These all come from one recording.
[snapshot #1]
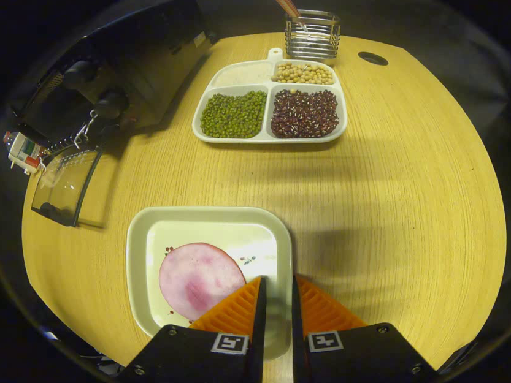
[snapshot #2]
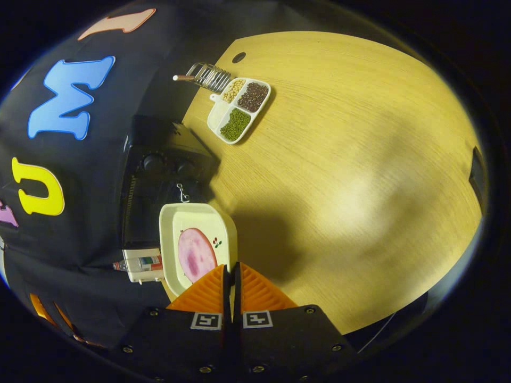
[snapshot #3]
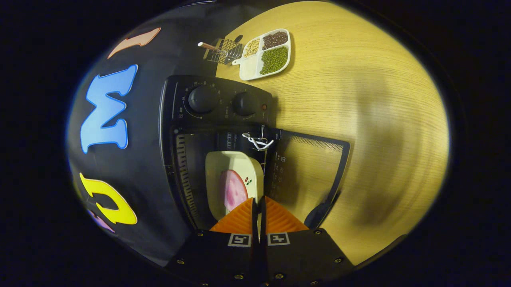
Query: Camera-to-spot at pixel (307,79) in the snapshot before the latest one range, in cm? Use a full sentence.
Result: The depth of the spot at pixel (307,79) in the snapshot before the latest one is 21.5 cm.
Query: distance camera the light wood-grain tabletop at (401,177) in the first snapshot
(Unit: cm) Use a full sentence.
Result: The light wood-grain tabletop at (401,177) in the first snapshot lies at roughly 14.7 cm from the camera.
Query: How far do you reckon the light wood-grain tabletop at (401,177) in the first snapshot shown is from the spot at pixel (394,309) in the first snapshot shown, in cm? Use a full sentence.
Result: A straight line from the light wood-grain tabletop at (401,177) in the first snapshot shown to the spot at pixel (394,309) in the first snapshot shown would be 14.0 cm long.
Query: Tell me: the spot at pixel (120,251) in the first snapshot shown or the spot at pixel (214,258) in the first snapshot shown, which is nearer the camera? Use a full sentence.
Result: Of the spot at pixel (120,251) in the first snapshot shown and the spot at pixel (214,258) in the first snapshot shown, the shallower in depth is the spot at pixel (214,258) in the first snapshot shown.
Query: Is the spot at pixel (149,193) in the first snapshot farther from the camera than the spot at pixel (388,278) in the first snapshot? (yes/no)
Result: yes
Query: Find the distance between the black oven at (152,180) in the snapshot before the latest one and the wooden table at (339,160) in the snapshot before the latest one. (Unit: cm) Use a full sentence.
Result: From the black oven at (152,180) in the snapshot before the latest one to the wooden table at (339,160) in the snapshot before the latest one it is 31.4 cm.
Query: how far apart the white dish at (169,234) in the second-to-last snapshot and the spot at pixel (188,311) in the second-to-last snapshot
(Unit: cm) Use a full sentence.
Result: Measured in 3D, the distance from the white dish at (169,234) in the second-to-last snapshot to the spot at pixel (188,311) in the second-to-last snapshot is 17.3 cm.
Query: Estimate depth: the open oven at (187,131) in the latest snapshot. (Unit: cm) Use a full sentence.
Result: The open oven at (187,131) in the latest snapshot sits 13.5 cm from the camera.
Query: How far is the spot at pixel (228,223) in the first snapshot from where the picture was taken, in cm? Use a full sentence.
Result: By my estimate, the spot at pixel (228,223) in the first snapshot is 16.3 cm from the camera.
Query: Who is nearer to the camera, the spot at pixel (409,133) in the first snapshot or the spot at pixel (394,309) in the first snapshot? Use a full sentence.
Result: Of the spot at pixel (409,133) in the first snapshot and the spot at pixel (394,309) in the first snapshot, the camera is closer to the spot at pixel (394,309) in the first snapshot.
